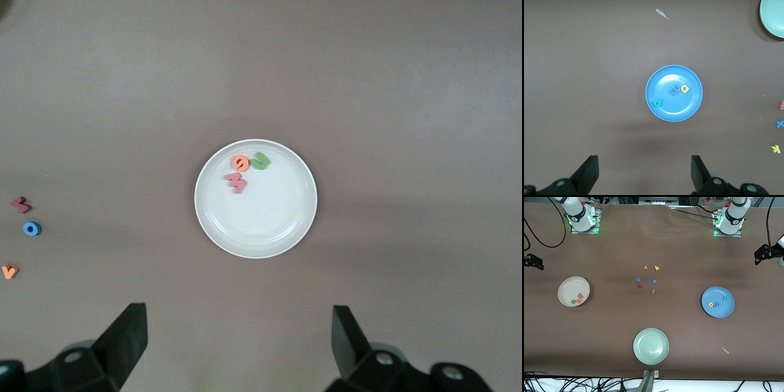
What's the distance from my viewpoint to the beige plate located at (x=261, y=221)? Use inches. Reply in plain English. The camera is 21.3 inches from the beige plate located at (x=261, y=221).
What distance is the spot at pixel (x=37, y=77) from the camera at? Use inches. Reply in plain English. 19.6 inches.
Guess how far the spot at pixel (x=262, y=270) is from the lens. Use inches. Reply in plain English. 22.3 inches from the camera.
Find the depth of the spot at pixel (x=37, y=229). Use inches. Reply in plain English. Depth: 21.5 inches.
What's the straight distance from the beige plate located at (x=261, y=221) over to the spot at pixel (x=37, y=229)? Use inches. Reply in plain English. They're about 15.4 inches apart.
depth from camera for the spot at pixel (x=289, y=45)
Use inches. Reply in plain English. I'd estimate 18.9 inches.
